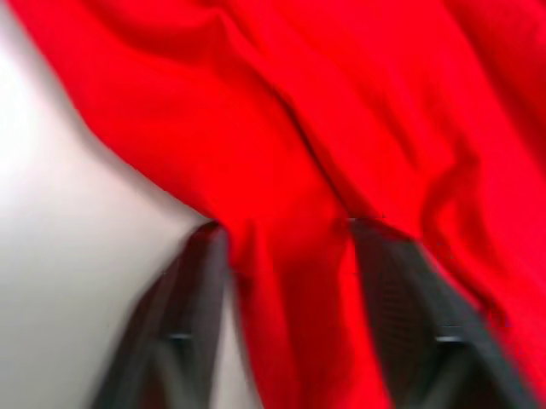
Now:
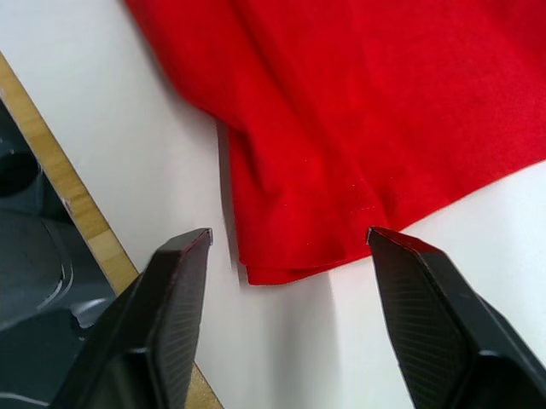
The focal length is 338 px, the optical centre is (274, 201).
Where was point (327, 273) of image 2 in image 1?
out of view
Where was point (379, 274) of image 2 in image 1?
on the gripper
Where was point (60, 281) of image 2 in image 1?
out of view
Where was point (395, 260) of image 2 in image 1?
on the gripper
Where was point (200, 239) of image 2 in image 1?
on the gripper
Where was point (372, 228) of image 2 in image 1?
on the gripper
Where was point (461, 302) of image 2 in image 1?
on the gripper
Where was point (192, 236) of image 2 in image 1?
on the gripper
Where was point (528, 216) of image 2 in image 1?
out of view
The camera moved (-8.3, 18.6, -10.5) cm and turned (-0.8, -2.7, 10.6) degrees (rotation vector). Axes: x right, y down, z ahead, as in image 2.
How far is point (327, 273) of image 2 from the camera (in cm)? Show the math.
In image 1: out of view, so can't triangulate
Estimated depth ≈ 11.6 cm
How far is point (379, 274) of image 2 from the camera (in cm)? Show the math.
In image 1: it moves with the camera, so can't triangulate
Estimated depth ≈ 9.9 cm
